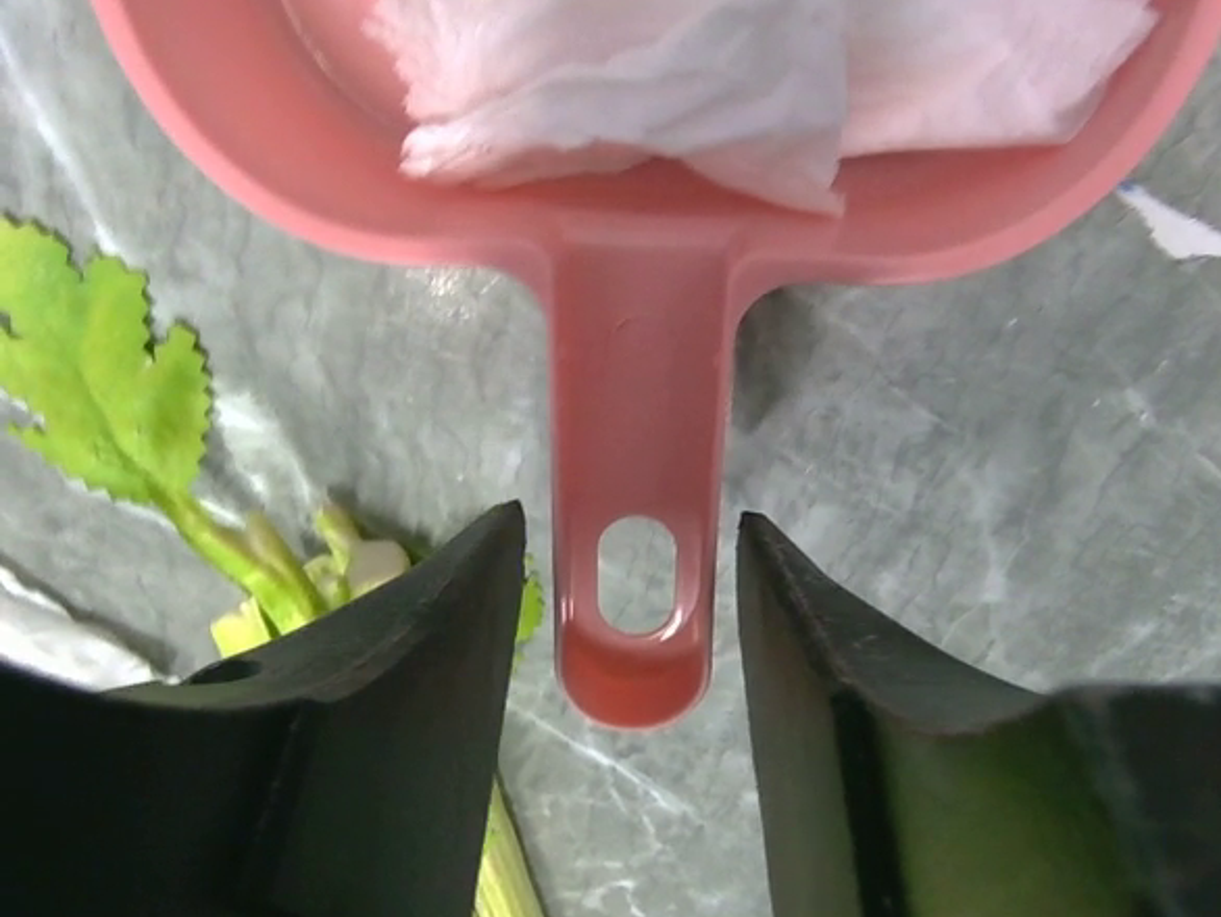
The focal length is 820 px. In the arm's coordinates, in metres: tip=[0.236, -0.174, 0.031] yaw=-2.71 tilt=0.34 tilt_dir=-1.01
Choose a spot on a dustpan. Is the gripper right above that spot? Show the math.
Dustpan: at (230, 21)
Going straight down, the gripper lands at: (642, 458)
Offset right in the picture ≈ -0.056 m
Offset up in the picture ≈ 0.083 m
Picture right, in the arm's axes = (cos(yaw), sin(yaw)) = (cos(-2.71), sin(-2.71)) = (-0.908, -0.418)
Picture up, in the arm's axes = (-sin(yaw), cos(yaw)) = (0.418, -0.908)
Move = offset right × picture right + offset up × picture up = -0.056 × (-0.908, -0.418) + 0.083 × (0.418, -0.908) = (0.086, -0.052) m
New position = tip + move = (0.236, -0.174) + (0.086, -0.052) = (0.322, -0.226) m
Length of the move = √(0.086² + (-0.052)²) = 0.100 m
Lined up (within 0.02 m)? 0.100 ≥ 0.02, so no
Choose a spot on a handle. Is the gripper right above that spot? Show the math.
Handle: at (640, 321)
Going straight down, the gripper lands at: (642, 458)
Offset right in the picture ≈ 0.003 m
Offset up in the picture ≈ 0.046 m
Picture right, in the arm's axes = (cos(yaw), sin(yaw)) = (cos(-2.71), sin(-2.71)) = (-0.908, -0.418)
Picture up, in the arm's axes = (-sin(yaw), cos(yaw)) = (0.418, -0.908)
Move = offset right × picture right + offset up × picture up = 0.003 × (-0.908, -0.418) + 0.046 × (0.418, -0.908) = (0.017, -0.043) m
New position = tip + move = (0.236, -0.174) + (0.017, -0.043) = (0.253, -0.217) m
Length of the move = √(0.017² + (-0.043)²) = 0.046 m
Lined up (within 0.02 m)? 0.046 ≥ 0.02, so no
